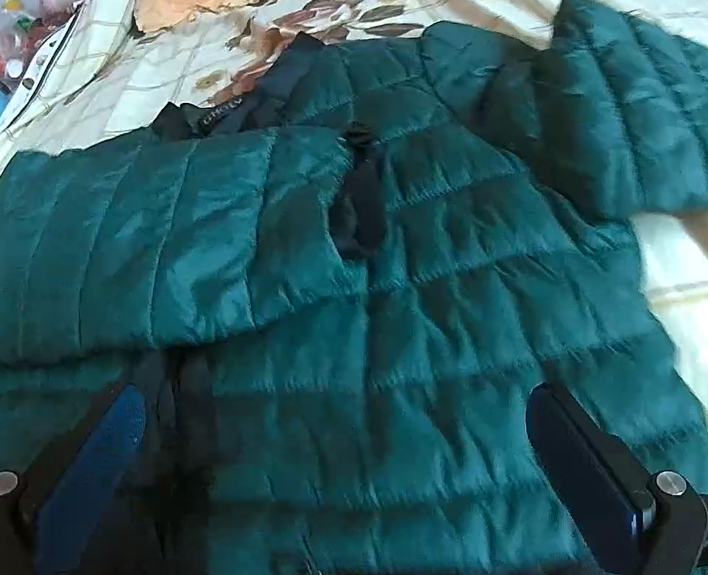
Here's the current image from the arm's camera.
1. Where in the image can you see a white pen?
I don't see any white pen in this image.
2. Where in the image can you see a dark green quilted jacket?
<399, 323>
